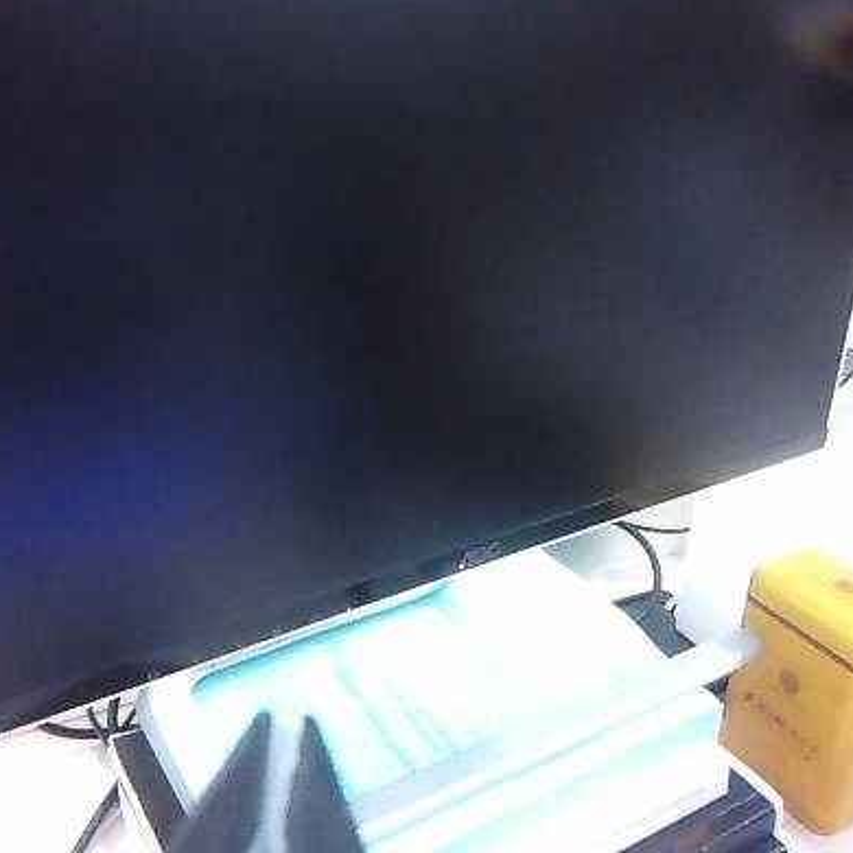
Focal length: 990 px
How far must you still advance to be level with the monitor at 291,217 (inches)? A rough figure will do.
11 inches
